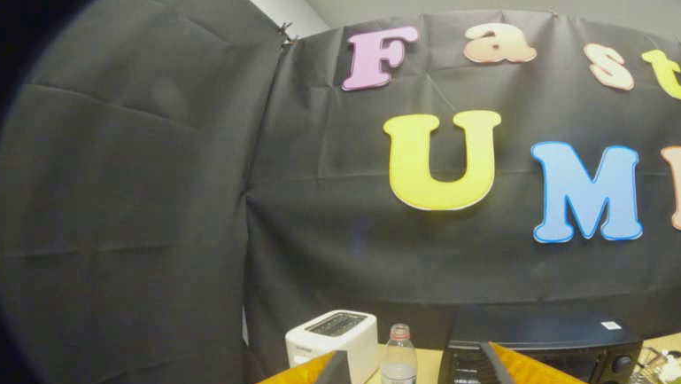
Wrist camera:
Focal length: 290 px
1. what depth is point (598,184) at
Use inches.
22 in, roughly.
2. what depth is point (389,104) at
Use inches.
36 in, roughly.
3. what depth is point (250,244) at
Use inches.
38 in, roughly.
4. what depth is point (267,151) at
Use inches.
41 in, roughly.
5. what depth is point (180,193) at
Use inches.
29 in, roughly.
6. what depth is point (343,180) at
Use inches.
36 in, roughly.
